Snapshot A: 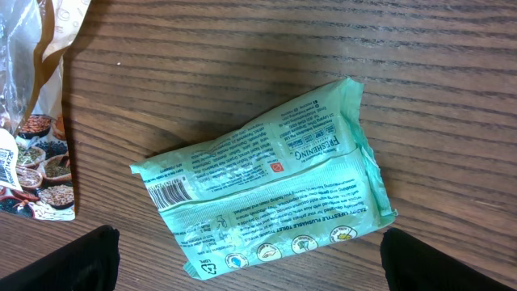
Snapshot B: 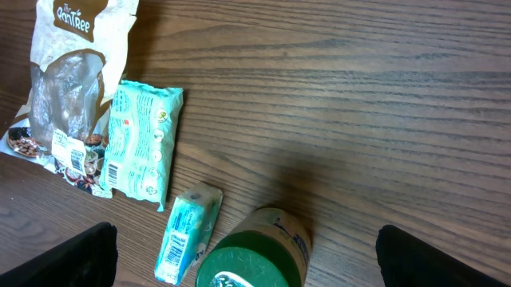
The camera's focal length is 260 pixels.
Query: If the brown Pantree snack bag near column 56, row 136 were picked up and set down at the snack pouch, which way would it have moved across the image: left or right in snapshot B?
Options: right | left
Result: right
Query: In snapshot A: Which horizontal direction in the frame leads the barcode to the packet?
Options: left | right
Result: right
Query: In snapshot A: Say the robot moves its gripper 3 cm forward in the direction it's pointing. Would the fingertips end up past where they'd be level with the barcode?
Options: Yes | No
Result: No
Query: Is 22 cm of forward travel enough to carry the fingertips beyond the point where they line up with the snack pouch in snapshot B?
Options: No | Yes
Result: Yes
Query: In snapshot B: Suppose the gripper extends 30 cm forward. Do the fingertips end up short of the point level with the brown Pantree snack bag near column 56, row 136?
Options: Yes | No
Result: No
